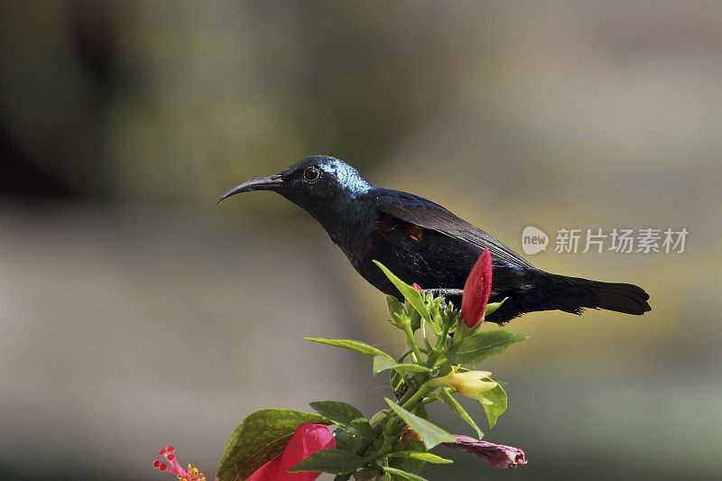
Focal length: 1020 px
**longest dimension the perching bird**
Probably 10 centimeters.

